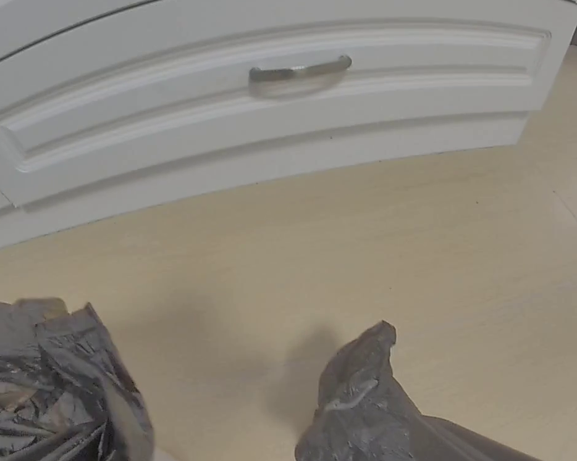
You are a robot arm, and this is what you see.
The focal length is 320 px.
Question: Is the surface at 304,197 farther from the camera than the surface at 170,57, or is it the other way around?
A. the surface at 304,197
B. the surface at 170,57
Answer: A

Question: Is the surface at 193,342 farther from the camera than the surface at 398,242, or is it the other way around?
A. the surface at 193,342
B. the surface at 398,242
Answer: B

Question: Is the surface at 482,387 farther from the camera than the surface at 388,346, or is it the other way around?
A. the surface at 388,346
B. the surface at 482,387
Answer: B

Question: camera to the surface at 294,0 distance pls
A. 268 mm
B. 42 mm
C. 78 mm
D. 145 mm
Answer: A

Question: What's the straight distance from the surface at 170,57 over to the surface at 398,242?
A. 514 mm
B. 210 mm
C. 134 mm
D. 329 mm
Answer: D

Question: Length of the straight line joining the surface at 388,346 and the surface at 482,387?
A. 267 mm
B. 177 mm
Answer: B

